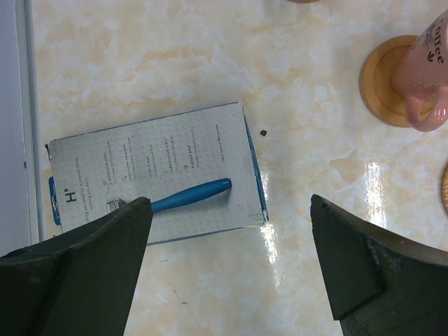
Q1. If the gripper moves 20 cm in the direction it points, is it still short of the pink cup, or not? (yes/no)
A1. No.

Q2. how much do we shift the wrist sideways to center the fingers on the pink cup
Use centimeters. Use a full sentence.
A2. In the left-right direction, the pink cup is displaced from the claw by 15.1 cm right.

